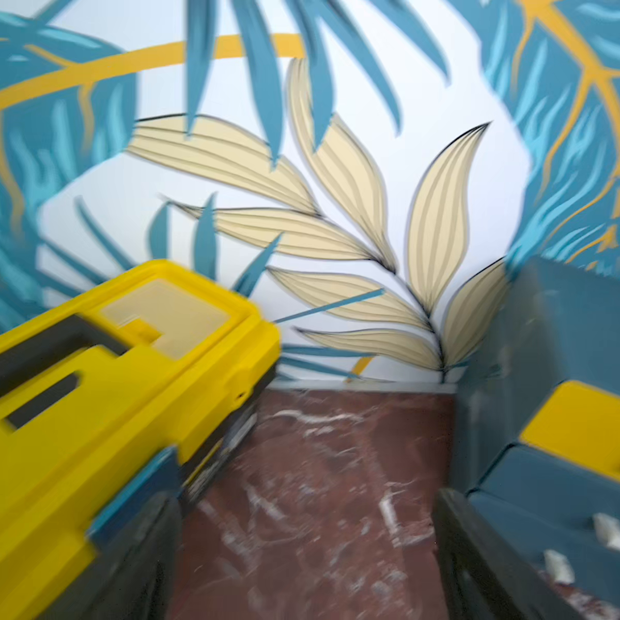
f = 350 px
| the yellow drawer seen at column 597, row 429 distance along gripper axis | 12.8 centimetres |
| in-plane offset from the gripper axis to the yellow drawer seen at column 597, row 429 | right: 21.6 centimetres, down: 10.2 centimetres |
